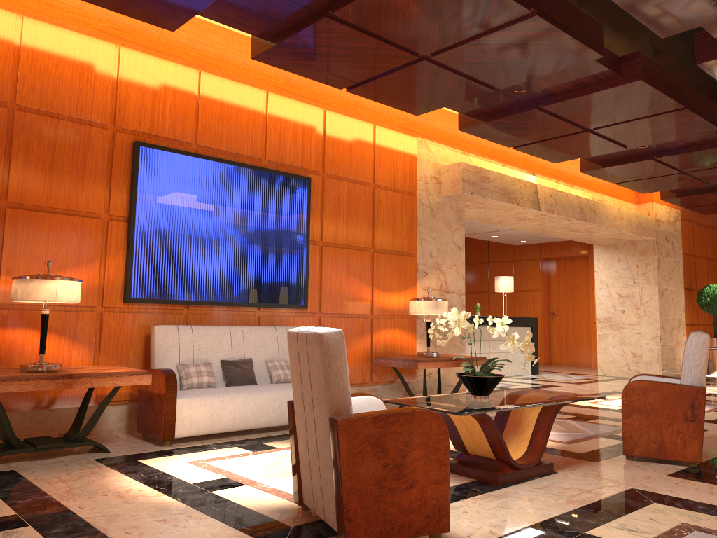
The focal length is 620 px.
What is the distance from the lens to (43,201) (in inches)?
200

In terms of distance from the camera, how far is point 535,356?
41.1 ft

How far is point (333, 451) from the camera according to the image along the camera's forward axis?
273cm

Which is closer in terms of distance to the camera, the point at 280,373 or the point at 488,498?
the point at 488,498

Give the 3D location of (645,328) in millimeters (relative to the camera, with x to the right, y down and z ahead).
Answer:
(5727, 1673, 12362)

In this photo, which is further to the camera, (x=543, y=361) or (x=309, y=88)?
(x=543, y=361)

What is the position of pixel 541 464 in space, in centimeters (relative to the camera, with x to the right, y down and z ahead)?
(122, 147, 414)

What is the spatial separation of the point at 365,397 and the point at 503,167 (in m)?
6.91

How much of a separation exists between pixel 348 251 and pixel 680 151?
15.4 feet

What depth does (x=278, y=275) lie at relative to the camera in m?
6.51

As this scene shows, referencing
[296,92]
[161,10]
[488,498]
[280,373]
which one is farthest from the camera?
[296,92]

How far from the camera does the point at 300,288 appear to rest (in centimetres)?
669

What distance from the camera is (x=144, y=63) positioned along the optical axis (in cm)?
576

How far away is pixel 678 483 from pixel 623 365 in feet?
30.5

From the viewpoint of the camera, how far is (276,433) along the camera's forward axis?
218 inches

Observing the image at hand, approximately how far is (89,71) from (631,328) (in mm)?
11120

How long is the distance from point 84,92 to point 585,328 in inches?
509

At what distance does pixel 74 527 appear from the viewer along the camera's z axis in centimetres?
296

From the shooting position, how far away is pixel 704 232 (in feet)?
49.5

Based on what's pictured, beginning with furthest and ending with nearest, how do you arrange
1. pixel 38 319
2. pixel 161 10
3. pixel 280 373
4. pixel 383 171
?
pixel 383 171, pixel 280 373, pixel 38 319, pixel 161 10

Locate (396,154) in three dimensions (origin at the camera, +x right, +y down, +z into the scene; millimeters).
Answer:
(489, -1150, 7957)

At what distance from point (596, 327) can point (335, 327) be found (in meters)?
8.12

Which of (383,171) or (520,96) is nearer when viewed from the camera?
(520,96)
